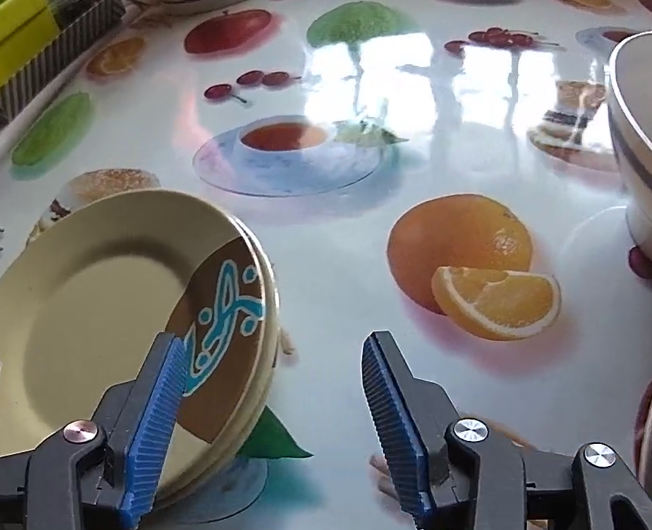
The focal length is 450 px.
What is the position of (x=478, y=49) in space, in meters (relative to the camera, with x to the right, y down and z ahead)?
(0.111, -0.147, 0.279)

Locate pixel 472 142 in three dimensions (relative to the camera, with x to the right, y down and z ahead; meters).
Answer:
(0.080, -0.064, 0.228)

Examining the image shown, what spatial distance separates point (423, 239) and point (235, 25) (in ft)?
0.946

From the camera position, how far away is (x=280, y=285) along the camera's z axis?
19.9cm

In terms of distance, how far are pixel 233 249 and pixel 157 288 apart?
4.0cm

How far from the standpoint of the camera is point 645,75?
0.465 feet

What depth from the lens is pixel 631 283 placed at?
16.7 centimetres

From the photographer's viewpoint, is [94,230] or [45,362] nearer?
[45,362]

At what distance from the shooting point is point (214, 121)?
0.917 ft

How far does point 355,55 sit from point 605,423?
273 millimetres

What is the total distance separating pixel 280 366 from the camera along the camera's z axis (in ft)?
0.579

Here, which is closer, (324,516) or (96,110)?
(324,516)

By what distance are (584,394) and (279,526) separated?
0.120 m

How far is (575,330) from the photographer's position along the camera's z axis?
16.2 centimetres

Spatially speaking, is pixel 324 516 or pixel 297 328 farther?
pixel 297 328

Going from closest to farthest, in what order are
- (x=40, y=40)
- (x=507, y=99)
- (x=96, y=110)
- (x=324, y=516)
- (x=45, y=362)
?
(x=324, y=516), (x=45, y=362), (x=507, y=99), (x=96, y=110), (x=40, y=40)

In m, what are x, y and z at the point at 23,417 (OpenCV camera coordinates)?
(-0.124, 0.068, 0.152)

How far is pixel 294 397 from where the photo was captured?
168 mm

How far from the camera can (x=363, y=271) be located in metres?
0.196

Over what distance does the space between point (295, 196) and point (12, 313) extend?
15.5 cm

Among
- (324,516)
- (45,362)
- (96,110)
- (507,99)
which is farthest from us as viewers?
(96,110)

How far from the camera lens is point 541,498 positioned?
0.235 ft

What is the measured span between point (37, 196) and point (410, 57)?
283mm
